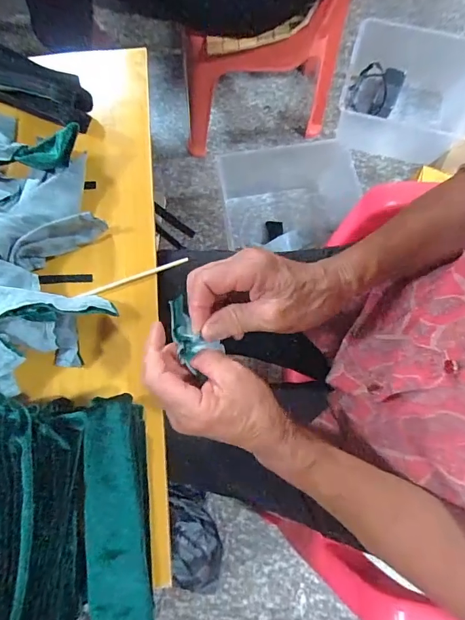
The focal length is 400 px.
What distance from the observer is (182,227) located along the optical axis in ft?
2.693

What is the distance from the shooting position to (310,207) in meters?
1.025

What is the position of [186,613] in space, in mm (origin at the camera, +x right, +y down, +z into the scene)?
(-90, 565, 759)

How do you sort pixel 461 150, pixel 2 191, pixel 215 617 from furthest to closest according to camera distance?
pixel 461 150 > pixel 215 617 > pixel 2 191

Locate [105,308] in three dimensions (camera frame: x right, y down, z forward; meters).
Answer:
(-0.122, -0.002, 0.370)

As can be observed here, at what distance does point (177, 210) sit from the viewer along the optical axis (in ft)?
3.197

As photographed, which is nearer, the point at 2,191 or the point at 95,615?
the point at 95,615

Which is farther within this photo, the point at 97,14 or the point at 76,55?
the point at 97,14

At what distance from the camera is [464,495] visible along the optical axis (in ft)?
0.984

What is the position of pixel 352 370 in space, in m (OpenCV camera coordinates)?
(0.111, 0.056, 0.389)

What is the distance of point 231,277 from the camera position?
299mm

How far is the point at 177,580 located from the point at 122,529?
52.0 centimetres

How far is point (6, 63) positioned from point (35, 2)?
0.691 metres

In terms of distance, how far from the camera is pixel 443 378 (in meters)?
0.324

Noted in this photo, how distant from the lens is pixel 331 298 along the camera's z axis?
30.9 centimetres

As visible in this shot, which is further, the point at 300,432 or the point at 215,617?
the point at 215,617

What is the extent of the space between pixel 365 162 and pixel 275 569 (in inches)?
37.33

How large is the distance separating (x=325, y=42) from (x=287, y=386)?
2.277ft

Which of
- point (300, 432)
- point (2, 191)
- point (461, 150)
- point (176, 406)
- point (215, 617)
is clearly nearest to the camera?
point (176, 406)

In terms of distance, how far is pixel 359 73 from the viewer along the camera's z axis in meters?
1.078

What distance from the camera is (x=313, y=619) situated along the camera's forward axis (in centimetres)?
77.1

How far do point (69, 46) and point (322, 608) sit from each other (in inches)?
55.27

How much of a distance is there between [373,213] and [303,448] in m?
0.289
